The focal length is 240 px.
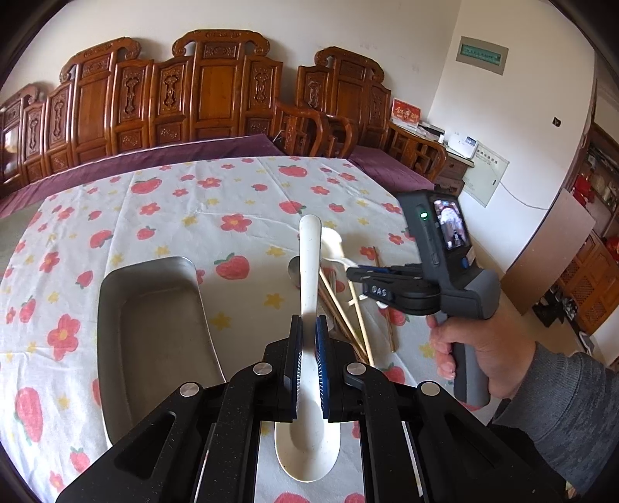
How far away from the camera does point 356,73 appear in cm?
113.4

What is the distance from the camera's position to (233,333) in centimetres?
25.5

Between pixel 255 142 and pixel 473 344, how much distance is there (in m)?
1.170

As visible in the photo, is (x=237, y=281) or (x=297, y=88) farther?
(x=297, y=88)

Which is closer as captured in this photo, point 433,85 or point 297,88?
point 297,88

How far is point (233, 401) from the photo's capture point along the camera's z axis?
0.062 meters

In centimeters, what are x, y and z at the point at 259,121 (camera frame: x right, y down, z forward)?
(-27.2, -76.8, 110.7)

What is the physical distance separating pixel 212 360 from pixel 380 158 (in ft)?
4.342

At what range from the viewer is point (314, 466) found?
0.325 ft

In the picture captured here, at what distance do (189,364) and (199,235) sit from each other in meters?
0.216

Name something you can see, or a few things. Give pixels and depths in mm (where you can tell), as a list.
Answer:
- white spoon (310, 255)
- steel tray (155, 333): 225 mm

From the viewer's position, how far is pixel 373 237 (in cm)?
45.1

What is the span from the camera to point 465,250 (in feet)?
0.601

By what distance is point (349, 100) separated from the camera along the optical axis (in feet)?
4.042

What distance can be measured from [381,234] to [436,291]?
31.4cm

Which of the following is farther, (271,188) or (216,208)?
(271,188)

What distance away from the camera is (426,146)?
1179 mm

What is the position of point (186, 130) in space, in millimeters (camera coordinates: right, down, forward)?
(-627, -679, 958)
